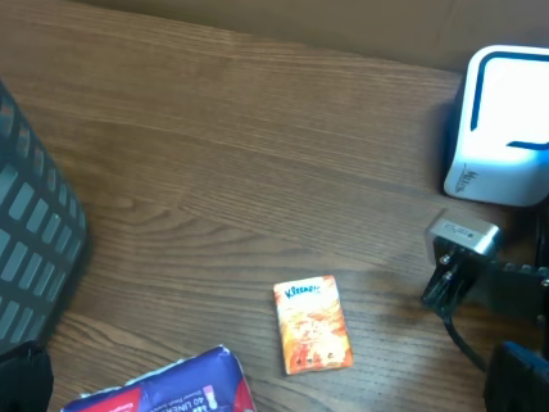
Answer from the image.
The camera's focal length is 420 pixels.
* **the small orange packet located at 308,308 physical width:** 53 mm
